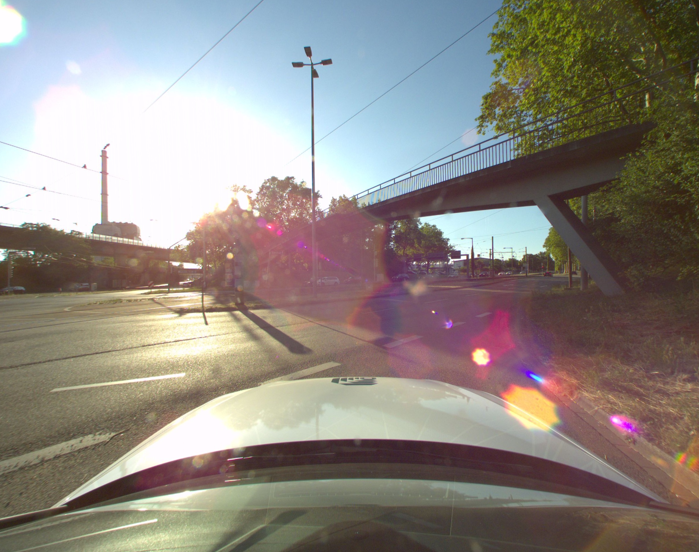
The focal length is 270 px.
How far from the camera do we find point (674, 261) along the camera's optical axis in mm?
5829

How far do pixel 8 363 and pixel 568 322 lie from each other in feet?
37.8

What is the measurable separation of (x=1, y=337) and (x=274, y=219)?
49154 mm

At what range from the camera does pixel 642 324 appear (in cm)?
542

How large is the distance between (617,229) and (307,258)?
7259cm

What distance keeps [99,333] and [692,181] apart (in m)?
13.3

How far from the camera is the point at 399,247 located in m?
77.8

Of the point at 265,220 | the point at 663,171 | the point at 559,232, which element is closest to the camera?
the point at 663,171

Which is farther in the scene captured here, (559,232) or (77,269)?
(77,269)

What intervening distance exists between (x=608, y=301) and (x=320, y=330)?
8152 mm

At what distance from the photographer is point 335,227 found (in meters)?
27.2

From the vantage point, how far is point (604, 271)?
951 cm

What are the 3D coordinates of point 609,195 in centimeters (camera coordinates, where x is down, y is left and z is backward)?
(-235, -771, -808)

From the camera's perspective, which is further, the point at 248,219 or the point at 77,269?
the point at 77,269

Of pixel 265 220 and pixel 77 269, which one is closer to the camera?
pixel 265 220

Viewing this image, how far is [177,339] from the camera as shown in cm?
664

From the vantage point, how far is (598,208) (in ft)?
27.9

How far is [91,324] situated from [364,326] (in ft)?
28.6

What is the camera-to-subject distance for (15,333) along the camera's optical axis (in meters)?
7.38

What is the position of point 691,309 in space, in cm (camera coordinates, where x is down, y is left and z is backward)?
(66, -692, -553)

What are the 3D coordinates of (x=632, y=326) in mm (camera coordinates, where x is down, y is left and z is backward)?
(995, -5620, -5439)

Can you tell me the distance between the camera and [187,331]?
24.9 ft

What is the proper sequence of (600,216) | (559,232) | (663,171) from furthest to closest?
(559,232) > (600,216) > (663,171)
